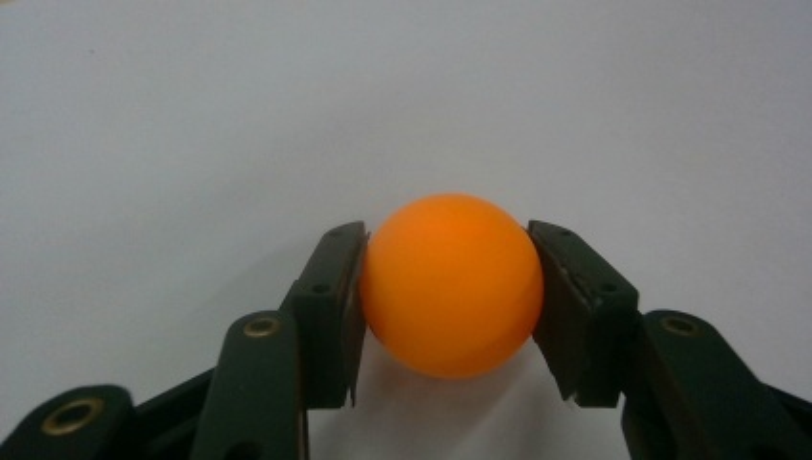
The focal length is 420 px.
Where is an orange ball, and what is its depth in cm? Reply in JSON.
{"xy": [452, 282], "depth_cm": 6.7}
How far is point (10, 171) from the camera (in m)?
0.131
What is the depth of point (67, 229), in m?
0.123
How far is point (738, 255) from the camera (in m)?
0.138
